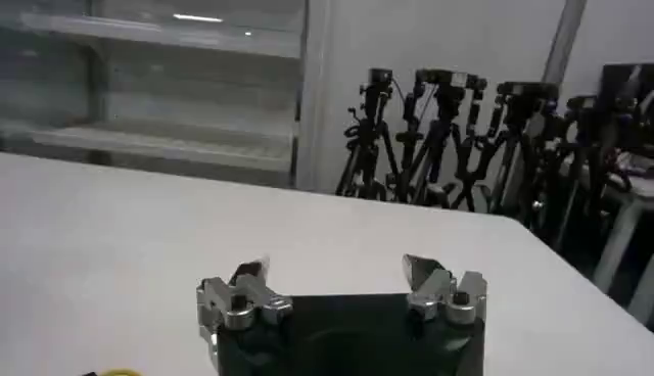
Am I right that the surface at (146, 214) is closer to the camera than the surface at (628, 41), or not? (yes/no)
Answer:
Yes
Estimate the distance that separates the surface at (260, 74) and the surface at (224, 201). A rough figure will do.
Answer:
Looks like 959 millimeters.
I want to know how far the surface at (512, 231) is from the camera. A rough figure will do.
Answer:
Somewhere near 600 millimeters.
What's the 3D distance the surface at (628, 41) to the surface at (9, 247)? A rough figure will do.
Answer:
My estimate is 2149 millimeters.
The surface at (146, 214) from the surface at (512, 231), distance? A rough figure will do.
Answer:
It's about 609 millimeters.
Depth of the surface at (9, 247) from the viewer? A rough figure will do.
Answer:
Looks like 383 millimeters.
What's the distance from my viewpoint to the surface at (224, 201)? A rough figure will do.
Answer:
About 580 millimeters from the camera.
